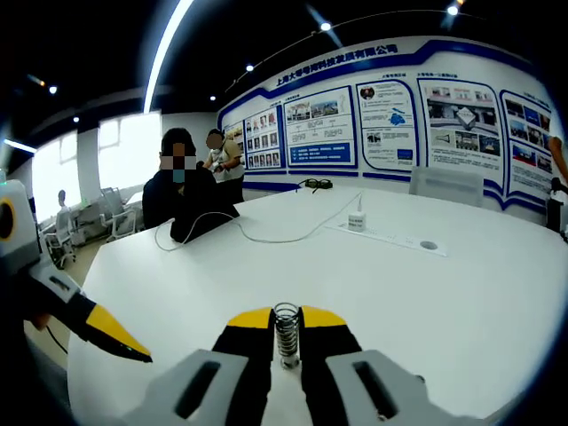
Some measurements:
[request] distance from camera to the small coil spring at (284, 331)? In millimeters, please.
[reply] 108 millimeters
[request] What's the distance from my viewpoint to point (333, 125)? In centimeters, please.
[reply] 211.8 centimeters
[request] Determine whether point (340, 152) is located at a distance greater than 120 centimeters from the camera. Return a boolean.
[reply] true
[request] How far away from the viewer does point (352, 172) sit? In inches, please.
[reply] 84.4 inches
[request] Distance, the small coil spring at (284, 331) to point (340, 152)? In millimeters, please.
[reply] 2363 millimeters
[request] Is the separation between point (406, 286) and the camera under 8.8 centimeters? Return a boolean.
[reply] false
